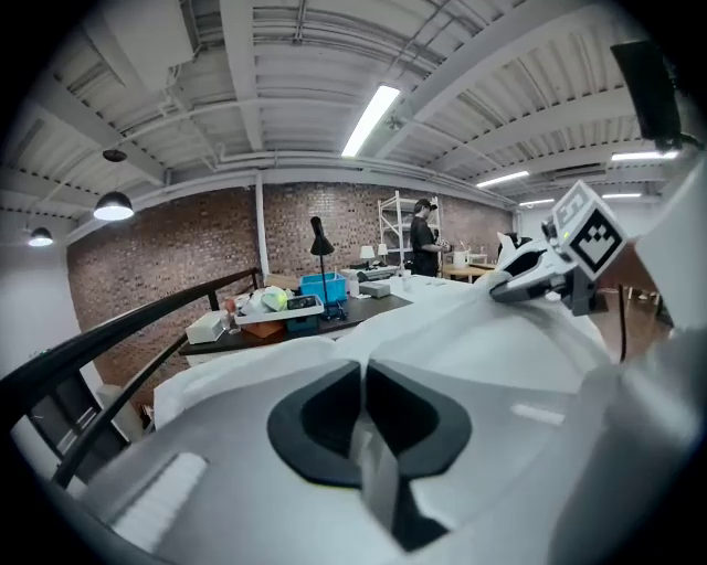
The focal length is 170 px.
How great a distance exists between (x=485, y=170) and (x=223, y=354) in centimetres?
553.5

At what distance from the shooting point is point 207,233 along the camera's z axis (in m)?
2.118

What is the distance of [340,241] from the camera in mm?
2922

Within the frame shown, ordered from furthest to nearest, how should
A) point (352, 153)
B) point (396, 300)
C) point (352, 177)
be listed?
point (352, 177) → point (352, 153) → point (396, 300)

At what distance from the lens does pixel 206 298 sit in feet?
7.213

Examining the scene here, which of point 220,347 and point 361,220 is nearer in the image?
point 220,347

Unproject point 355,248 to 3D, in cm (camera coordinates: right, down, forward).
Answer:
(-5.5, -54.8, 302.7)

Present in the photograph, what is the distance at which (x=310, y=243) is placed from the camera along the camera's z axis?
2743 mm

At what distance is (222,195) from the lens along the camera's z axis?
213.7cm

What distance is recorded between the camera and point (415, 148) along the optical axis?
2.583 m

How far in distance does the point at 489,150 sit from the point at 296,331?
372.1 centimetres

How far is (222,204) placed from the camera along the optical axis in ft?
7.083

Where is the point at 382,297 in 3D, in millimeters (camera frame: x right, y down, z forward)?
(160, 122, 1075)

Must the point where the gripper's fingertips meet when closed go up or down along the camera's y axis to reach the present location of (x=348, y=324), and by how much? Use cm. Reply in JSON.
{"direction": "down", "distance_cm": 15.9}

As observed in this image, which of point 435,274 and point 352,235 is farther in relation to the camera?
point 352,235

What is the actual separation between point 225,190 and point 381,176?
2852 millimetres

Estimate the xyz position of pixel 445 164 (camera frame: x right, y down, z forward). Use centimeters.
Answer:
(181.0, -236.1, 284.1)

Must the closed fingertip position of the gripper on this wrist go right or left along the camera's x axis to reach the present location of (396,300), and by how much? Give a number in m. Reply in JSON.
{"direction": "right", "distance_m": 0.219}

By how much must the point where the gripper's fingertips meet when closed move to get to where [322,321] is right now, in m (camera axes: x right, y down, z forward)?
(-0.181, 0.153, 0.666)

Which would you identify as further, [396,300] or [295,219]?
[295,219]

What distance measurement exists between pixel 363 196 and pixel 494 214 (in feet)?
15.528

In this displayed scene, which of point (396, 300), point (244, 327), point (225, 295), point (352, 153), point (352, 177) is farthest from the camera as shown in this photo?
point (352, 177)

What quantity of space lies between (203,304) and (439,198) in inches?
207.96

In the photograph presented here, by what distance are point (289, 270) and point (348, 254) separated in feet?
3.483

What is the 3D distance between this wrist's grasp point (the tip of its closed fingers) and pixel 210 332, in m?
0.837

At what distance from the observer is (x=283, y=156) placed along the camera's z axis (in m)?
1.977

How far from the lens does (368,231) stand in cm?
308.2
